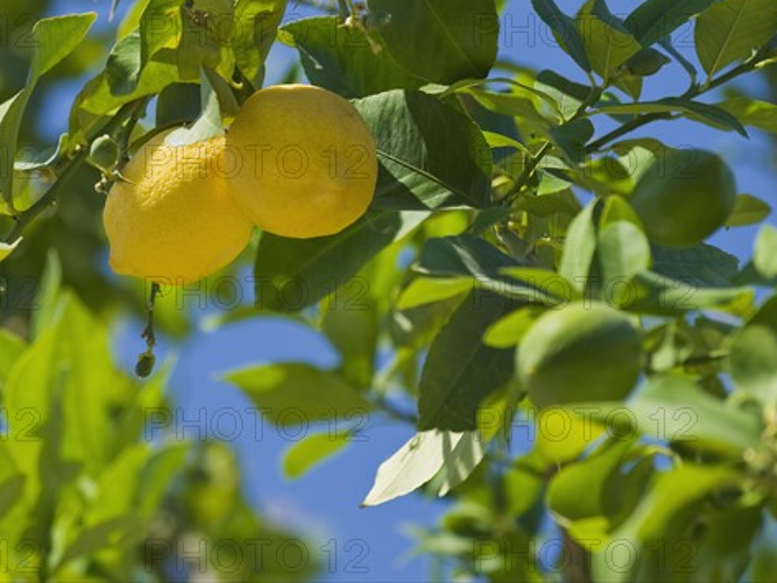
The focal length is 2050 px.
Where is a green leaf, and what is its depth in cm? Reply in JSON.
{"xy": [13, 109], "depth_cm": 94.1}
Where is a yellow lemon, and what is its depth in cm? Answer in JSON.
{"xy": [174, 214], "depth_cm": 93.6}
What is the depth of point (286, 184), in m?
0.91
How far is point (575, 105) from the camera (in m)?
0.99
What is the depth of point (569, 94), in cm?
99.5
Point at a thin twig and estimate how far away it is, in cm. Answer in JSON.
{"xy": [68, 173], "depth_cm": 96.8}
